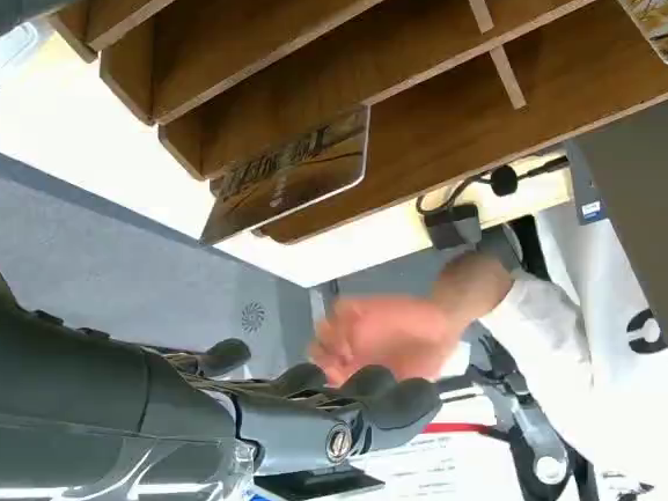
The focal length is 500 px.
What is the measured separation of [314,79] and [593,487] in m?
2.059

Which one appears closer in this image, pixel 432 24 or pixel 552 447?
pixel 432 24

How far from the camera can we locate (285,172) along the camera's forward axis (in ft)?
0.484

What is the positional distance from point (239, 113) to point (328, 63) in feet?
0.119

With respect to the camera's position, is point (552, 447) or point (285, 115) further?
point (552, 447)

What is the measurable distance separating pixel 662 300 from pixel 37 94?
0.351 meters

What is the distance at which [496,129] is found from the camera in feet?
0.520

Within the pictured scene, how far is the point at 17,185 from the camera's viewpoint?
1559 mm

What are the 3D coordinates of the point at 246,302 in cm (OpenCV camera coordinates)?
(-27.8, 16.4, 156.8)

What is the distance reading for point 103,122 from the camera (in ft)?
1.009

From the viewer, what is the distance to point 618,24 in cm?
15.2

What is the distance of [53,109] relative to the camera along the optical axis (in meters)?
0.289

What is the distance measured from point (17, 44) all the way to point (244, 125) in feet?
0.414

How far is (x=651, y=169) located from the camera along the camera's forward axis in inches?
11.44

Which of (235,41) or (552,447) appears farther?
(552,447)

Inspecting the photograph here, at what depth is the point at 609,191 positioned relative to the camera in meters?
0.299

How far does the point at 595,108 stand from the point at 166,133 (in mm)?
131

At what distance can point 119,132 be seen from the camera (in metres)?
0.319

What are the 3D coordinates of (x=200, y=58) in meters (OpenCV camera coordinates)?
(-0.041, -0.060, 0.152)

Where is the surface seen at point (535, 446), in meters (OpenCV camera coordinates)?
(0.681, 0.665, 1.734)
